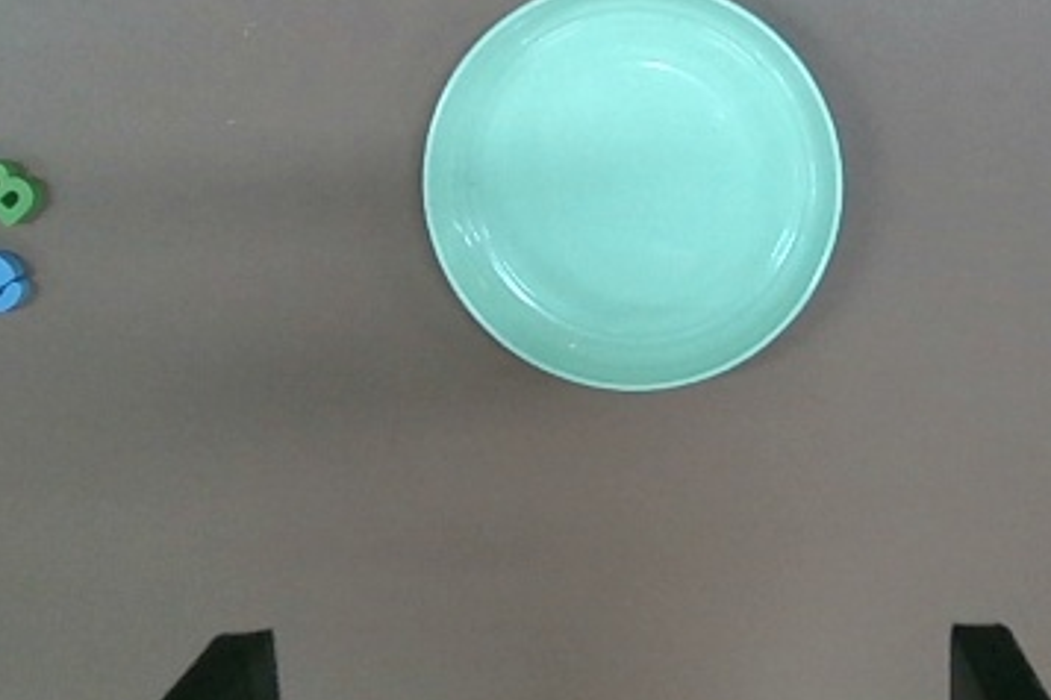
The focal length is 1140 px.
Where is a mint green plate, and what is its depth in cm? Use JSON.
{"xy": [634, 148], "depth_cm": 55.7}
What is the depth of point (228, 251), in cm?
57.5
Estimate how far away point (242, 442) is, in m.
0.596
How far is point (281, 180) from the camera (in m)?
0.567
